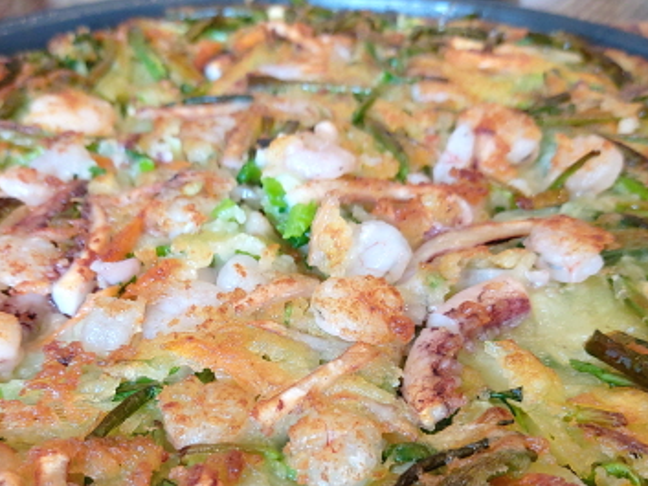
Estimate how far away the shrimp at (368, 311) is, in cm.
18.3
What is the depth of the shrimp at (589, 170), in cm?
23.0
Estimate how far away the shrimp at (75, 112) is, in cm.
24.7
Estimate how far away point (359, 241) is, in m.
0.197
